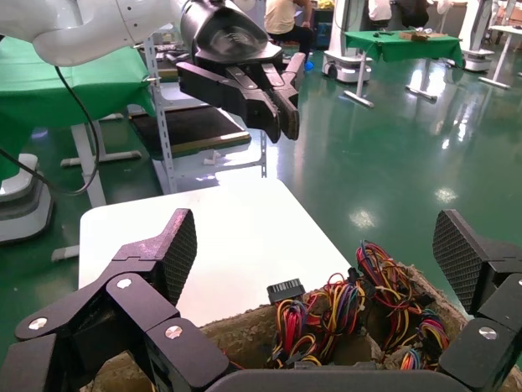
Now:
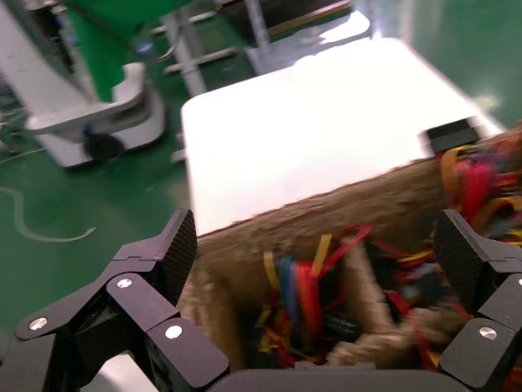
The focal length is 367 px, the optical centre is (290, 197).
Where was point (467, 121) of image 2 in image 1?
[296, 280]
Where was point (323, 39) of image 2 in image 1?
[222, 161]
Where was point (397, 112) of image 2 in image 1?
[273, 243]
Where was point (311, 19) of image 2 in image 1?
[214, 143]
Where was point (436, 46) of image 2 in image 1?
[319, 176]
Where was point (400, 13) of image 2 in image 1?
[291, 144]
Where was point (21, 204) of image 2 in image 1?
out of view
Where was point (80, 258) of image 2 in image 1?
out of view
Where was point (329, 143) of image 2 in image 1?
[215, 266]
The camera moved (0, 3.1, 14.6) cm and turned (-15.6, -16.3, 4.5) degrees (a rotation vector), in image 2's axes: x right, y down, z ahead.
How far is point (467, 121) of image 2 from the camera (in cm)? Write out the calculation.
Match in image 1: (296, 280)
Lens distortion: small
Corrected for the turn = (296, 280) rotated by (15.6, 16.3, -4.5) degrees = (406, 175)
Parallax in x = 406 − 467 = -61 px
Pixels from centre = 406 − 290 = 116 px
Depth = (focal length × move right − pixels from centre × move ahead) ÷ parallax = (367 × 0 − 116 × 14.6) ÷ (-61) = (0 − 1693.6) ÷ (-61) = -1693.6 ÷ (-61) = 27.8 cm
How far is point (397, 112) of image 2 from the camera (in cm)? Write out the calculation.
Match in image 1: (273, 243)
Lens distortion: small
Corrected for the turn = (273, 243) rotated by (15.6, 16.3, -4.5) degrees = (380, 139)
Parallax in y = 139 − 112 = 27 px
Pixels from centre = 139 − 197 = -58 px
Depth = (focal length × move down − pixels from centre × move ahead) ÷ parallax = (367 × 3.1 − (-58) × 14.6) ÷ 27 = (1137.7 − (-846.8)) ÷ 27 = 1984.5 ÷ 27 = 73.5 cm
